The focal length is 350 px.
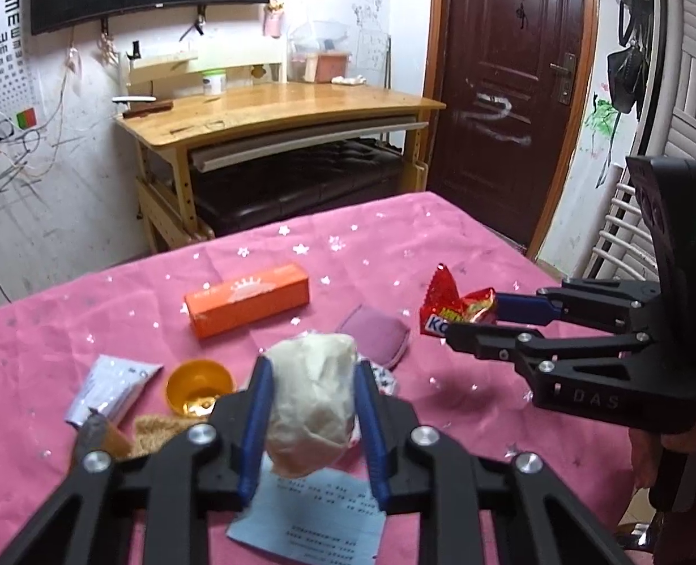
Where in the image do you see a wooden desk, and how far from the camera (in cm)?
(273, 107), 91.5 cm

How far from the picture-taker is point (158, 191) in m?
1.085

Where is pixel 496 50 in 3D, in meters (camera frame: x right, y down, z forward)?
(0.817, -1.208, 1.416)

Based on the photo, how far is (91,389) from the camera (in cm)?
15.8

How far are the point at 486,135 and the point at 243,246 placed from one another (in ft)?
5.944

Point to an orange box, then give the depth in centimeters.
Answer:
(248, 299), 23.8 centimeters

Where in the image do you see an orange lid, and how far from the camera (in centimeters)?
(198, 387), 19.2 centimeters

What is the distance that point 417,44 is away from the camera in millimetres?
1655

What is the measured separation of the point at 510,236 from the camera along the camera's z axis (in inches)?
72.78

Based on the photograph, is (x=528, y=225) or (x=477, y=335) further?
(x=528, y=225)

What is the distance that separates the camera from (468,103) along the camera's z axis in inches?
66.53

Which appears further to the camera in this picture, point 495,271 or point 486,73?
point 486,73

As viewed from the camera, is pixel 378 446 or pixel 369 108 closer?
pixel 378 446

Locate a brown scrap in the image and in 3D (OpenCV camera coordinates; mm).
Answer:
(154, 432), at (-97, 78, 147)

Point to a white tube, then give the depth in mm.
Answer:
(112, 396), 160 mm

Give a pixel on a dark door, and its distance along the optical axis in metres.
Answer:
[506, 73], 1.452 metres

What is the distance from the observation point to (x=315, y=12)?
1.336 metres

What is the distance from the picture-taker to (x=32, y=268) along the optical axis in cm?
100.1

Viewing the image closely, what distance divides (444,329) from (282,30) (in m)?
1.632

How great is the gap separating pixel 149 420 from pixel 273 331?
11.4cm

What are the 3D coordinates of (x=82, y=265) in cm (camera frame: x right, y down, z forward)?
(-114.1, -8.2, 119.0)

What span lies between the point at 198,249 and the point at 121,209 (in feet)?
4.078

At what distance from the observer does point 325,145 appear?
142.2 centimetres
